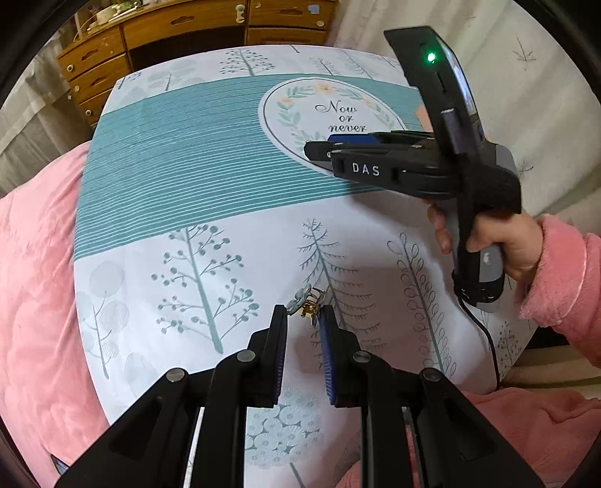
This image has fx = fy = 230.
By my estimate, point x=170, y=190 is 0.188 m from the camera.
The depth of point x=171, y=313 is 0.159 m.
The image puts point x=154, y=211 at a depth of 0.180 m.
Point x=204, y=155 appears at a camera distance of 0.205 m.
